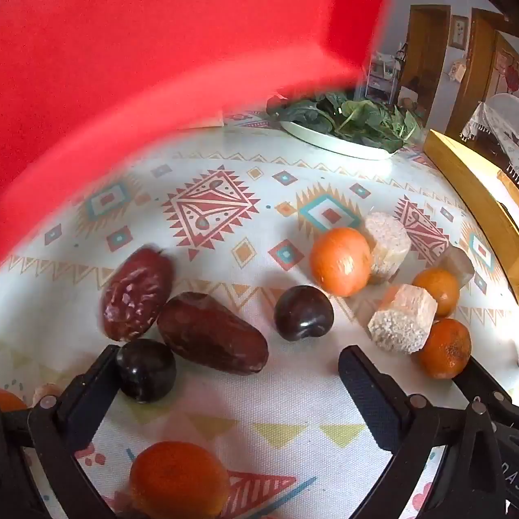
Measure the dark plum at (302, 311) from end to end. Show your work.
Actual span ≈ 2.3 cm
Endpoints: (298, 285), (307, 337)
Span in the image = √((307 - 298)² + (337 - 285)²) = 53 px
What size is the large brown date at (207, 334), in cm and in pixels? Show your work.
Actual span ≈ 4.6 cm
Endpoints: (165, 304), (258, 371)
Span in the image = √((258 - 165)² + (371 - 304)²) = 115 px
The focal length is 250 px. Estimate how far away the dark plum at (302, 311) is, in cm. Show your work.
Distance from the camera = focal length · actual span / span in the image = 250 · 2.3 / 53 = 10.8 cm
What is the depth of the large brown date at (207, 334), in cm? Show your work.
Distance from the camera = focal length · actual span / span in the image = 250 · 4.6 / 115 = 10.0 cm
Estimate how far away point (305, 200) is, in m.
0.181
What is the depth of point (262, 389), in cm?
10.3
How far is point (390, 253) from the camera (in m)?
0.114
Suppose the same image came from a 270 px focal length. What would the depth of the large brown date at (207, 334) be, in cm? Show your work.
Distance from the camera = focal length · actual span / span in the image = 270 · 4.6 / 115 = 10.8 cm
